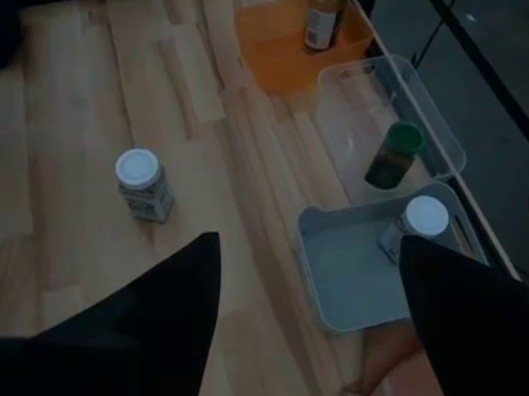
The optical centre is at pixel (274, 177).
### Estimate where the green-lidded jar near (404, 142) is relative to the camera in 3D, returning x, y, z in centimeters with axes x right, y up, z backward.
[14.5, 4.3, -48.2]

